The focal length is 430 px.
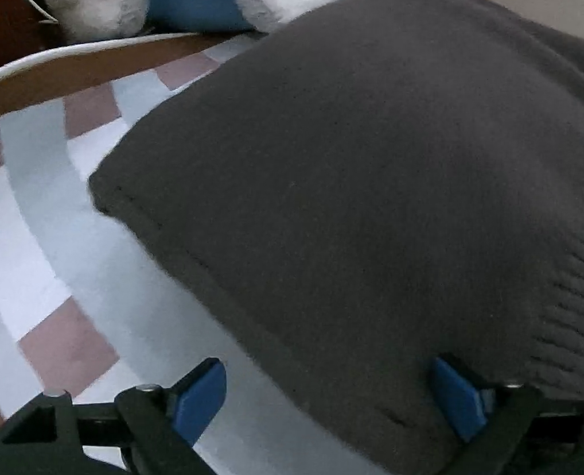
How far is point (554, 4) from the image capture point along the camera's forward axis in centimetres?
32.2

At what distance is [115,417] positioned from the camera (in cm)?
8.9

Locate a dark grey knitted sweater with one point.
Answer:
(377, 186)

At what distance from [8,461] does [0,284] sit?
0.776ft

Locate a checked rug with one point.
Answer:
(32,267)

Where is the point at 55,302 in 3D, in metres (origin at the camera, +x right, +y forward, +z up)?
(-0.152, 0.244, -0.037)

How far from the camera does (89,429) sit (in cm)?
8.7

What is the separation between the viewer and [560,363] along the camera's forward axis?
136 millimetres

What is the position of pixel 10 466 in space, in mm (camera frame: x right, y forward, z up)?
(-54, 58, -40)

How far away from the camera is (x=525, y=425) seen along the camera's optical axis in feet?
0.251

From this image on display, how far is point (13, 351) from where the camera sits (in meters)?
0.219

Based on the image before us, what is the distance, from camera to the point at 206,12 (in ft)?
1.430

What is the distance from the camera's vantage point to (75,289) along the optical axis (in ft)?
0.824
